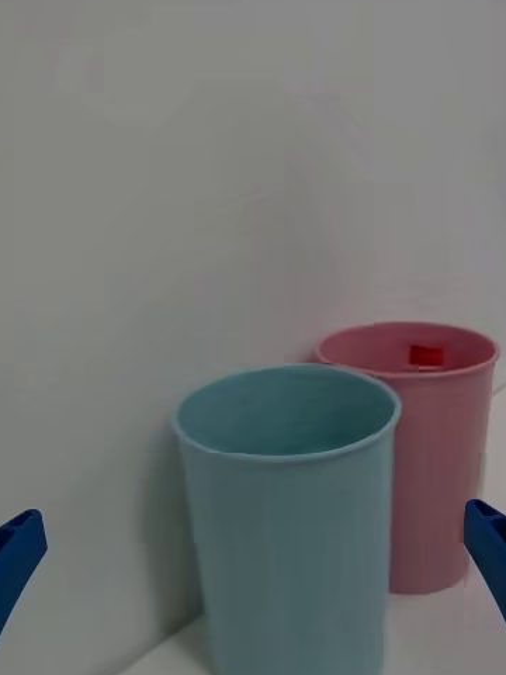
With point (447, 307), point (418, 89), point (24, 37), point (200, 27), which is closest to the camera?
point (24, 37)

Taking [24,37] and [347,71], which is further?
[347,71]

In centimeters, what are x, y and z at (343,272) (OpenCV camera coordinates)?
(9.3, -6.6, 56.8)

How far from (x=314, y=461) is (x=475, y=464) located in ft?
0.778

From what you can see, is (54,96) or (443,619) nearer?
(54,96)

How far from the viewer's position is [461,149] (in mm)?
683

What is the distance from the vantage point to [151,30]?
1.269 ft

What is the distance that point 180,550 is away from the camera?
0.480m

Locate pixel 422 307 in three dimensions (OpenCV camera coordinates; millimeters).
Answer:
(211, -37, 686)

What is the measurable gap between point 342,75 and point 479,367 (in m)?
0.295

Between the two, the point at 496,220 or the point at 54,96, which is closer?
the point at 54,96

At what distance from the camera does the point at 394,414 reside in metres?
0.373

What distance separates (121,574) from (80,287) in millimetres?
235

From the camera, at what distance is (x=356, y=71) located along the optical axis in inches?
20.89

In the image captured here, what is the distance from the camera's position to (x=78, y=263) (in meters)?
0.377

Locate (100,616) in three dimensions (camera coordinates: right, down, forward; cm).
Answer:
(-12.3, 22.5, 43.2)

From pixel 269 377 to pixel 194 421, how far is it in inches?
3.17

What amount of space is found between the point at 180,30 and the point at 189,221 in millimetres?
132

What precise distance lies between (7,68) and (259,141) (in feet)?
0.659

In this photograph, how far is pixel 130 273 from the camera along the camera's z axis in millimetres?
405

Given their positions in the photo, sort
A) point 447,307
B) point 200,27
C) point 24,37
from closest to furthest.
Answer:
point 24,37, point 200,27, point 447,307

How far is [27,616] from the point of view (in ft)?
1.281

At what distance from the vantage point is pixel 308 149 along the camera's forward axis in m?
0.506
